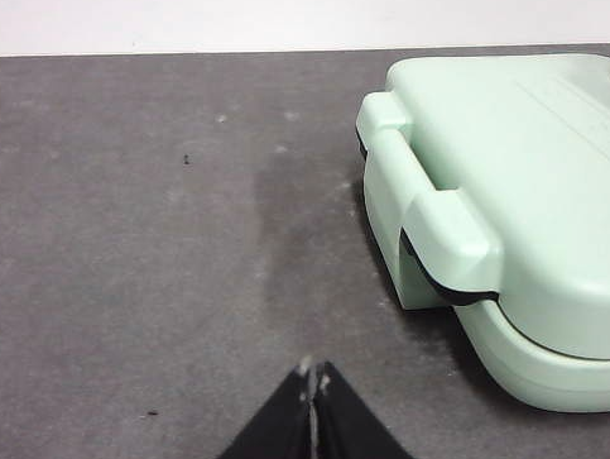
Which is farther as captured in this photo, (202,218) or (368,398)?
(202,218)

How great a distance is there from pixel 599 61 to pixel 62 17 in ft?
1.761

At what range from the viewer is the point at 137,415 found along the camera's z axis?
9.86 inches

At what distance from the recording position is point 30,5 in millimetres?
625

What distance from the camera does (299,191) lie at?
41.3cm

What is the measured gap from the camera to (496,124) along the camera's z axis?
295mm

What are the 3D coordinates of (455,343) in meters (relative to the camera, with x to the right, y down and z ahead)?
(0.076, 0.057, 0.287)

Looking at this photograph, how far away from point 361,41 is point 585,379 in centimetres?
56.6

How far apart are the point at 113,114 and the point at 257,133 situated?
0.446 feet

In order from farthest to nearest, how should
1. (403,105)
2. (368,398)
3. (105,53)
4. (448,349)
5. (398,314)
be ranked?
(105,53), (403,105), (398,314), (448,349), (368,398)

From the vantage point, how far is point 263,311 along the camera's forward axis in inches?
12.07

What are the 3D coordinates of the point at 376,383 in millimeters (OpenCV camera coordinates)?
(34, 72, 266)

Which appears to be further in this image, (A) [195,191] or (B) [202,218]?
(A) [195,191]

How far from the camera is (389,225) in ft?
0.972

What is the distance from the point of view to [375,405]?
0.839ft

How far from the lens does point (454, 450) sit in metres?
0.237

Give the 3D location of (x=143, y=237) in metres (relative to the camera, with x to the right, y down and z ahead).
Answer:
(-0.102, 0.005, 0.363)

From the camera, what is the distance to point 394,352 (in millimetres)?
282

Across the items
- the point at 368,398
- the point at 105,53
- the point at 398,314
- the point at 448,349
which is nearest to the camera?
the point at 368,398

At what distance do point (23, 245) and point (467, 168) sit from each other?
0.867ft

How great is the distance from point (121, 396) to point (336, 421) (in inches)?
7.63

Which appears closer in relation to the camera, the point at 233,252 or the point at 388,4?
the point at 233,252

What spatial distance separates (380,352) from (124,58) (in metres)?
0.508
